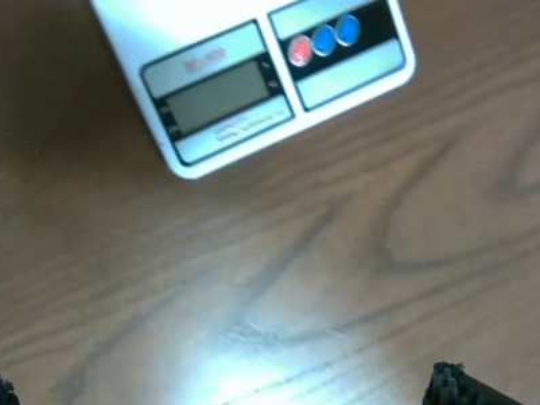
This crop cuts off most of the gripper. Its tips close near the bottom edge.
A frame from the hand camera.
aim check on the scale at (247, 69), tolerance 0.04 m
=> no
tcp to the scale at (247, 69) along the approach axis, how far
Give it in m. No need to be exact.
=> Looks like 0.17 m.
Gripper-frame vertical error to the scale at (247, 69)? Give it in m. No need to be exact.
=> You'd move 0.05 m up.
